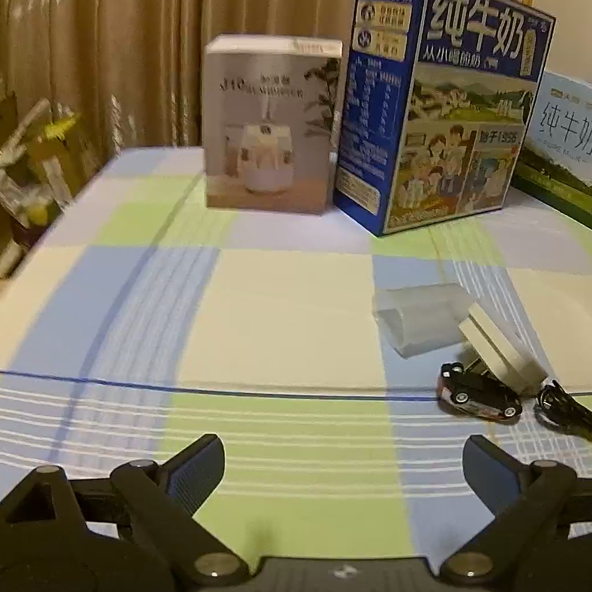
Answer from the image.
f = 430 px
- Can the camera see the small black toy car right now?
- Yes
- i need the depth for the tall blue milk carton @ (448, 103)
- About 0.366 m
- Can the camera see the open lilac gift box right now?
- No
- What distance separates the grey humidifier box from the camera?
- About 0.386 m
